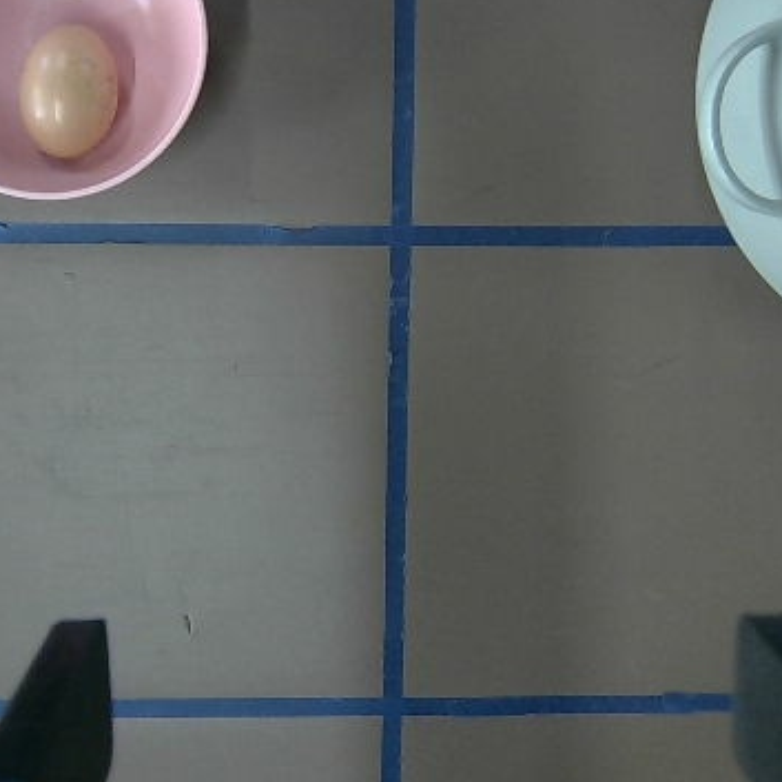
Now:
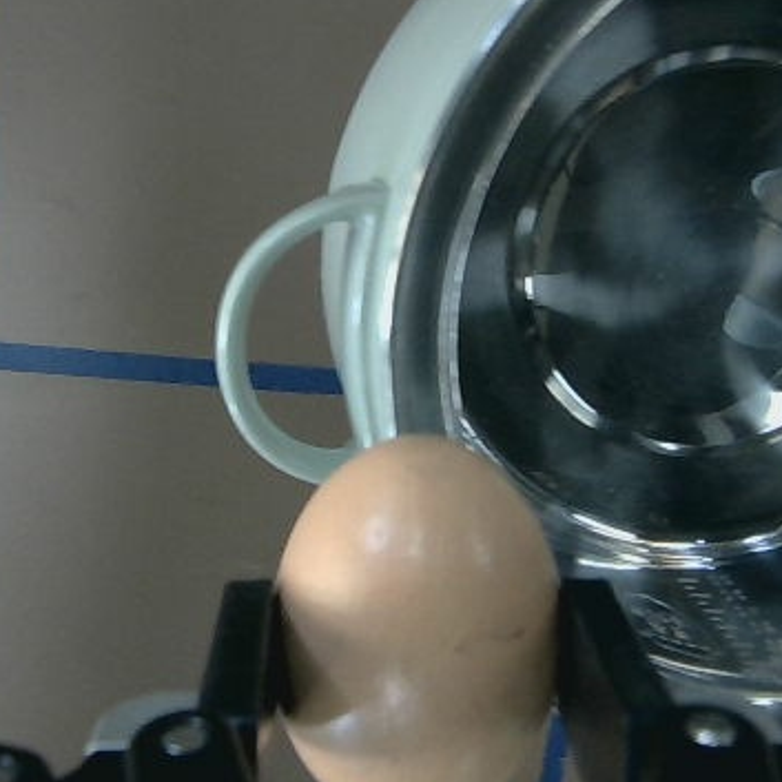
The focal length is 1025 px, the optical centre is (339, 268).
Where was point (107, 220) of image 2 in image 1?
[503, 128]
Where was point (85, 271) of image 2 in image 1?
[489, 167]
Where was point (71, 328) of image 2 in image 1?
[482, 210]
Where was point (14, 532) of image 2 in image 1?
[448, 369]
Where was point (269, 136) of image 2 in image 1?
[613, 55]
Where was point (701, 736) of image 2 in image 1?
on the gripper
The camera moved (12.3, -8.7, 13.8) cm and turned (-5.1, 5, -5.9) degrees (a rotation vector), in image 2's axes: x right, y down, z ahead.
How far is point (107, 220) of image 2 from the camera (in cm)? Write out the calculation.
Same point in image 1: (503, 128)
Lens distortion: small
With the camera's turn undone = (503, 128) rotated by (5.1, -5, 5.9) degrees = (432, 49)
Parallax in x = 432 - 107 = 325 px
Pixels from centre = 432 - 339 = 93 px
Depth = (focal length * move right - pixels from centre * move ahead) / parallax = (1025 * 12.3 - 93 * 13.8) / 325 = (12607.5 - 1283.4) / 325 = 11324.1 / 325 = 34.8 cm
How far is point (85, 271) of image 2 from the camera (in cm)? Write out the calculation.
Same point in image 1: (489, 167)
Lens distortion: small
With the camera's turn undone = (489, 167) rotated by (5.1, -5, 5.9) degrees = (414, 87)
Parallax in x = 414 - 85 = 329 px
Pixels from centre = 414 - 339 = 75 px
Depth = (focal length * move right - pixels from centre * move ahead) / parallax = (1025 * 12.3 - 75 * 13.8) / 329 = (12607.5 - 1035) / 329 = 11572.5 / 329 = 35.2 cm
